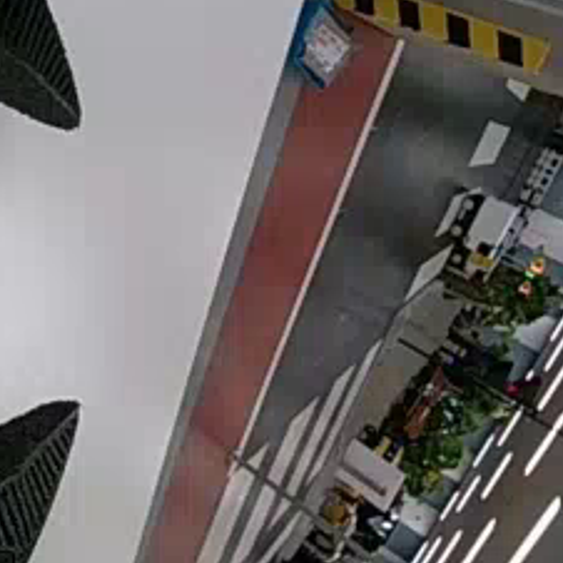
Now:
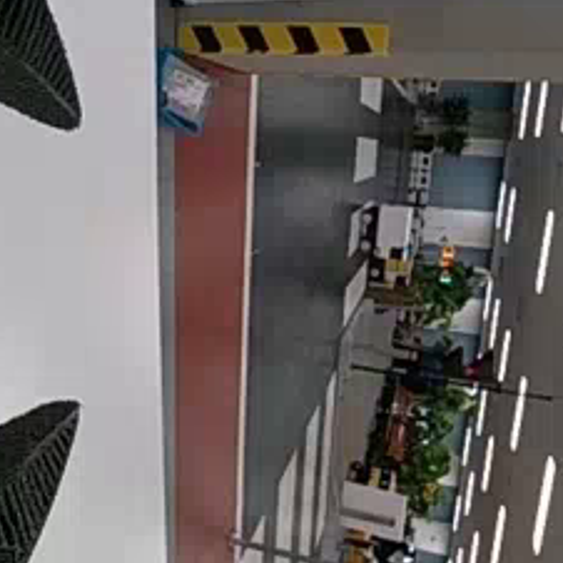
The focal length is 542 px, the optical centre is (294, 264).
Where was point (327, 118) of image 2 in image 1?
[467, 93]
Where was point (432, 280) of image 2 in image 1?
[511, 285]
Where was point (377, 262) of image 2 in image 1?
[462, 250]
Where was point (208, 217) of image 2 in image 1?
[307, 168]
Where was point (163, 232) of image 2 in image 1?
[260, 173]
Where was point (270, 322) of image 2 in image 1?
[334, 278]
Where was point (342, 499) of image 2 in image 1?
[345, 454]
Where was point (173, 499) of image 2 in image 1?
[192, 405]
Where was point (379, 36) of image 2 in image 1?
[536, 53]
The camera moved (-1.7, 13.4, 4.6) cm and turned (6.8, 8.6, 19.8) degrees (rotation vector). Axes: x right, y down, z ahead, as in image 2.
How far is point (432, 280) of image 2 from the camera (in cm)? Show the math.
Match in image 1: (511, 285)
Lens distortion: small
Without the rotation = (511, 285) rotated by (-6.8, -8.6, -19.8) degrees = (429, 288)
Parallax in y = 288 − 280 = 8 px, too small to triangulate
Depth by eye ≈ 930.0 cm
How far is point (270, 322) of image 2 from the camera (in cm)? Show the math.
Match in image 1: (334, 278)
Lens distortion: small
Without the rotation = (334, 278) rotated by (-6.8, -8.6, -19.8) degrees = (268, 341)
Parallax in y = 341 − 322 = 19 px
Pixels from centre = 341 − 264 = 77 px
Depth = (focal length × move down − pixels from centre × move ahead) ÷ parallax = (542 × 13.4 − 77 × 4.6) ÷ 19 = (7262.8 − 354.2) ÷ 19 = 6908.6 ÷ 19 = 363.6 cm
